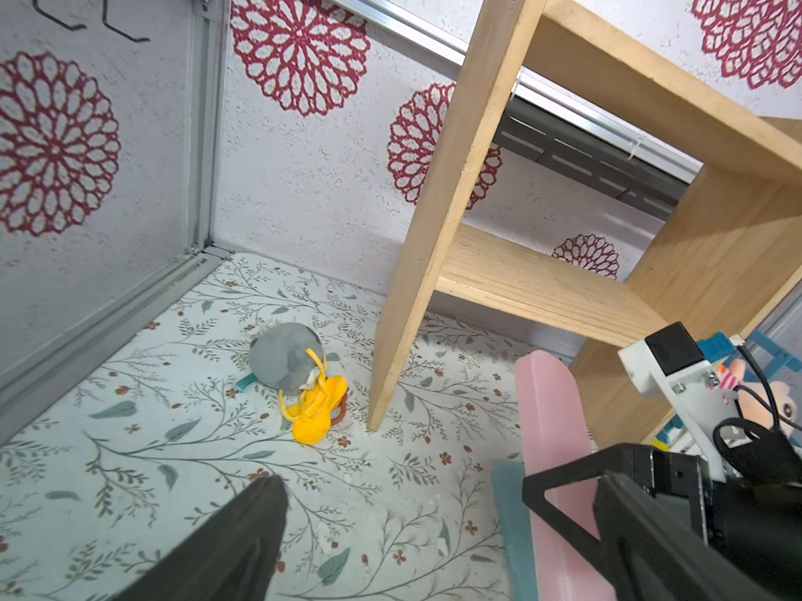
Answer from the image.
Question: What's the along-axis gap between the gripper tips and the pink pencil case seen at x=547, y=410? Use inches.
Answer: 5.2 in.

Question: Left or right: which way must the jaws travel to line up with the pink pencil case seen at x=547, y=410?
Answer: Right!

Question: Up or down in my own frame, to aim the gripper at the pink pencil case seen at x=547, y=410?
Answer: Down.

